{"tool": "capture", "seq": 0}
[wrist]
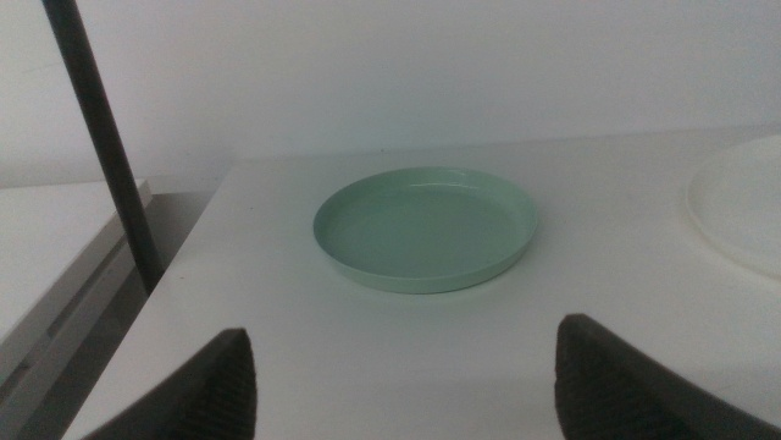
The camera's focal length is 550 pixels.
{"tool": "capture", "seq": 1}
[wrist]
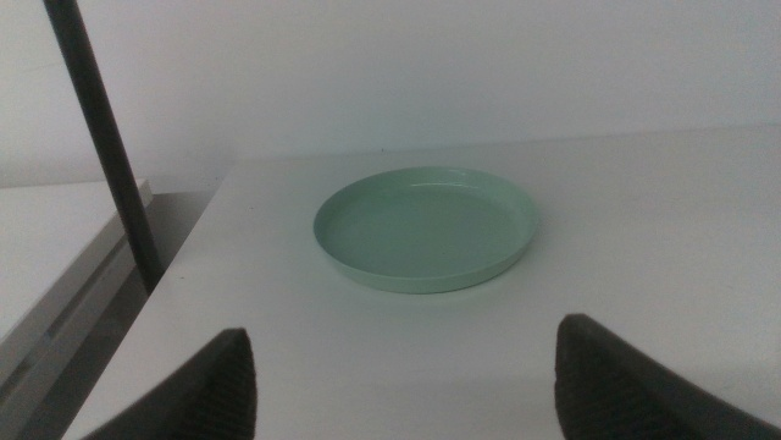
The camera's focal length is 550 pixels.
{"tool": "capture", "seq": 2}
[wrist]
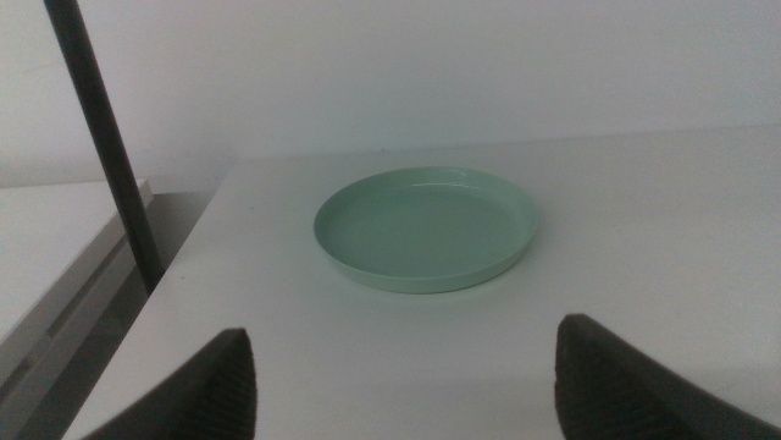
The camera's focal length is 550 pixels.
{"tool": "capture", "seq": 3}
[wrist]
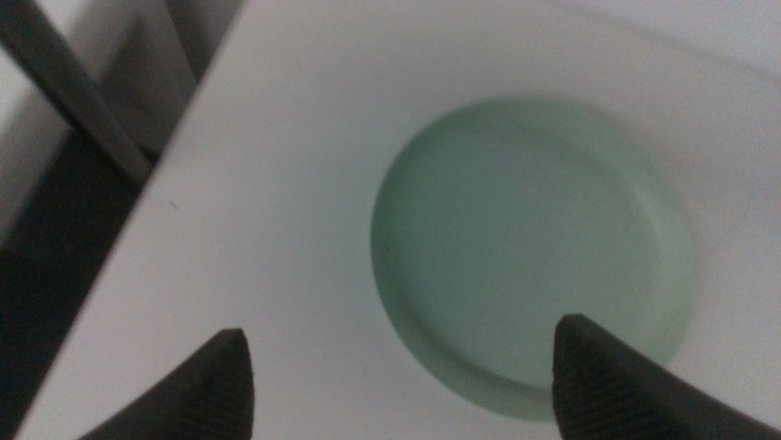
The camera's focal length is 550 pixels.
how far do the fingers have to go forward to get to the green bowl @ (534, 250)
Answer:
Approximately 20.3 cm.
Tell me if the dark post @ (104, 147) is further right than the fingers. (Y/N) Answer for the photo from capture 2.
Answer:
N
